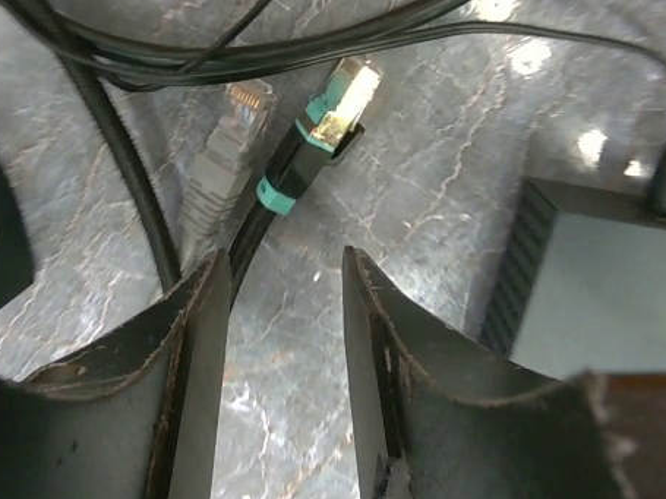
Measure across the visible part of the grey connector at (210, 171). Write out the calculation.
Physical size ≈ 1.4 cm
Opposite edges: (192, 163), (243, 187)
Size in pixels = √((243 − 192)² + (187 − 163)²) = 56 px
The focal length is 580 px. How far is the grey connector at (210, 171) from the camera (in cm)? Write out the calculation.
Depth = focal length × physical size ÷ size in pixels = 580 × 1.4 ÷ 56 = 14.5 cm
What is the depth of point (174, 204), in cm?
16.1
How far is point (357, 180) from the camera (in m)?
0.154
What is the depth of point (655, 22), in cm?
13.6
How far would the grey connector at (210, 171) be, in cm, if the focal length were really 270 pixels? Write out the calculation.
Depth = focal length × physical size ÷ size in pixels = 270 × 1.4 ÷ 56 = 6.8 cm
